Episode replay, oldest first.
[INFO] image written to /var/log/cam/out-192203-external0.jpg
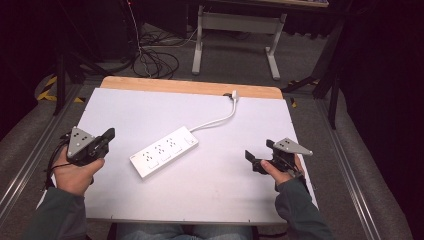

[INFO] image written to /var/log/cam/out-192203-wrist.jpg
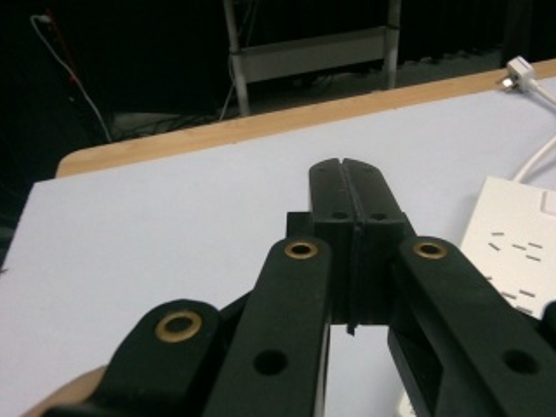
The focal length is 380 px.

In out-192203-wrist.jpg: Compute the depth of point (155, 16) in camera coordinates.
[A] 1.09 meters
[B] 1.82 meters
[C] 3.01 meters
B

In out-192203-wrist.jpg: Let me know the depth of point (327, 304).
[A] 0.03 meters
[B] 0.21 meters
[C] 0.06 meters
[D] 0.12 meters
C

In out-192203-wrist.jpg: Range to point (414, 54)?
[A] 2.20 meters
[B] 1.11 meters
A

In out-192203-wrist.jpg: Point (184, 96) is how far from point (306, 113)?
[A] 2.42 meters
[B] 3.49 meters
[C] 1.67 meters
C

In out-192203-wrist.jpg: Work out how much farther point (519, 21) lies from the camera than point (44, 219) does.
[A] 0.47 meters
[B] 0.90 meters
B

